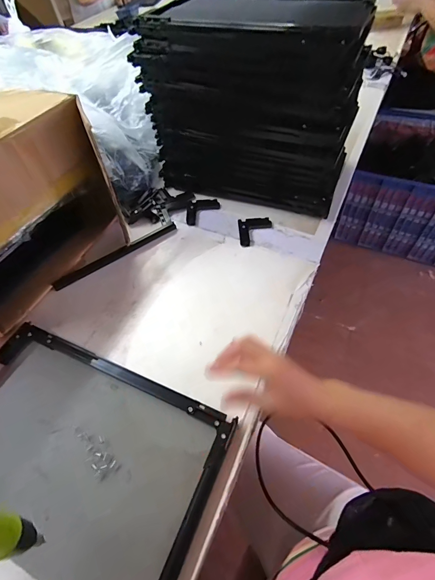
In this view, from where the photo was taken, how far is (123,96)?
0.70 metres

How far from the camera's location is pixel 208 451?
42.0 cm

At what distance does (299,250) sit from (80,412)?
490 mm

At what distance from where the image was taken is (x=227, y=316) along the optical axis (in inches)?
21.88

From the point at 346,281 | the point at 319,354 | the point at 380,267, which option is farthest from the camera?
the point at 380,267

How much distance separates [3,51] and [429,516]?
1139 mm

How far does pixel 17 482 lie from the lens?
1.336 feet

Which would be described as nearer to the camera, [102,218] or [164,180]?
[102,218]

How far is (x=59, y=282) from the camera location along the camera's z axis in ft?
2.00

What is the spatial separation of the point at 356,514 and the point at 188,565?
22.9 centimetres

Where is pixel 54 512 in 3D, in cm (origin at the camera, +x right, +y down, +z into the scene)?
(-20.1, 27.5, 38.6)

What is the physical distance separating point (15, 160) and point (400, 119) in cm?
190.9

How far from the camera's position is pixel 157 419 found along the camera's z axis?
17.83 inches

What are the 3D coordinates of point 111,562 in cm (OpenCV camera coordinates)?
(-12.0, 30.9, 35.7)

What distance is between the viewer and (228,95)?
1.955ft

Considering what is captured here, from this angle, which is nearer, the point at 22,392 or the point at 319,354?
the point at 22,392

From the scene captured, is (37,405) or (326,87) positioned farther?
(326,87)

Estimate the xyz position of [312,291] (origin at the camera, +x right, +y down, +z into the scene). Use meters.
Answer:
(0.441, 0.008, 1.454)

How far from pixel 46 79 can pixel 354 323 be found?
4.392ft

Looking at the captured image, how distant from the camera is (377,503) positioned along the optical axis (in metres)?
0.43

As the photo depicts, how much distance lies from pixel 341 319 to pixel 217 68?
1.11 m

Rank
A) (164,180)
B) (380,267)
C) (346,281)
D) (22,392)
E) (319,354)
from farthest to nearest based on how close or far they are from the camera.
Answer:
1. (380,267)
2. (346,281)
3. (319,354)
4. (164,180)
5. (22,392)

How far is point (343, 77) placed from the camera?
50.5 centimetres
